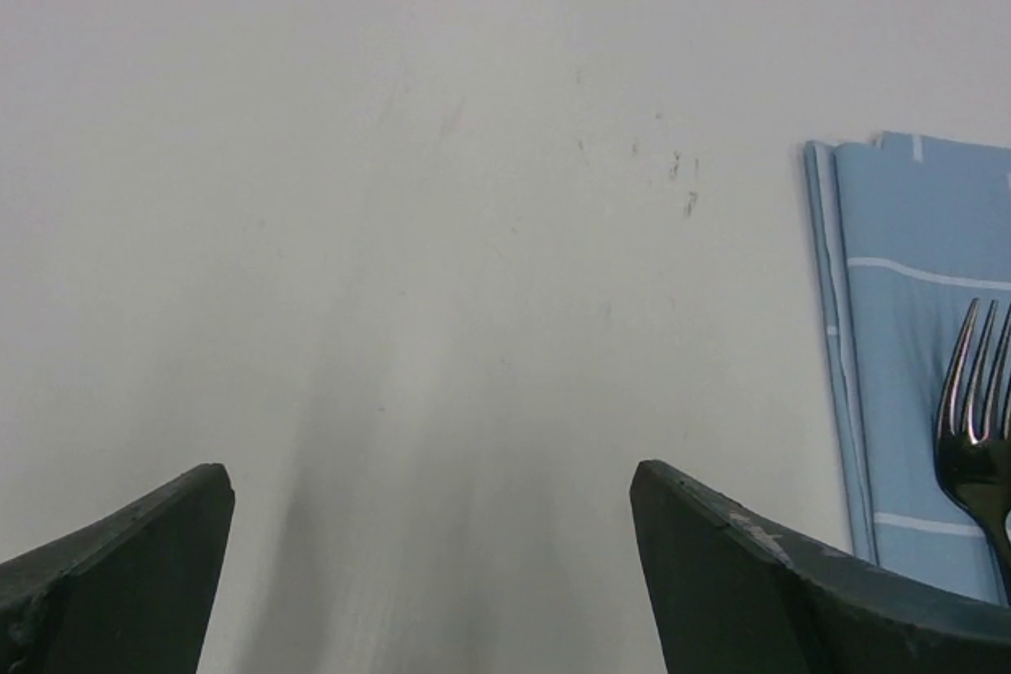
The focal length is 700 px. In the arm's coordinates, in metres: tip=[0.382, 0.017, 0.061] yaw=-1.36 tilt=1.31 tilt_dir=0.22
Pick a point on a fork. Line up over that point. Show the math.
Fork: at (982, 446)
Spot straight below the gripper: (435, 531)
Error right in the image ≈ 0.157 m
Error up in the image ≈ 0.022 m
Image right, in the arm's axes = (cos(yaw), sin(yaw)) = (cos(-1.36), sin(-1.36)) = (0.209, -0.978)
Image up, in the arm's axes = (-sin(yaw), cos(yaw)) = (0.978, 0.209)
Move = error right × image right + error up × image up = 0.157 × (0.209, -0.978) + 0.022 × (0.978, 0.209) = (0.054, -0.149) m
Goal = tip + move = (0.382, 0.017) + (0.054, -0.149) = (0.436, -0.132) m
Length of the move = √(0.054² + (-0.149)²) = 0.158 m
Lined up before the move (within 0.02 m)? 0.158 ≥ 0.02, so no
